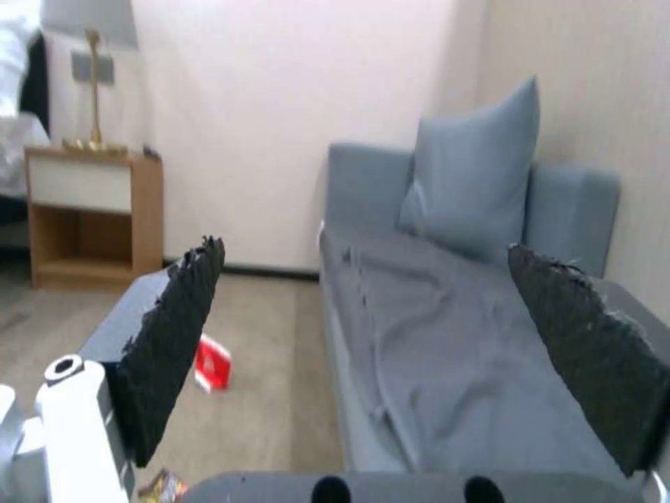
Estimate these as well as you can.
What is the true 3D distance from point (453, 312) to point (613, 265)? It comes to 25.5 inches.
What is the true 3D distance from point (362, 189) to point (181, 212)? It comes to 36.8 inches.
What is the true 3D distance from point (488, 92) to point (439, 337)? It comes to 57.0 inches.
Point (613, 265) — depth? It's about 40.0 inches away.
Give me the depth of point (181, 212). Point (181, 212) sits about 68.9 inches away.
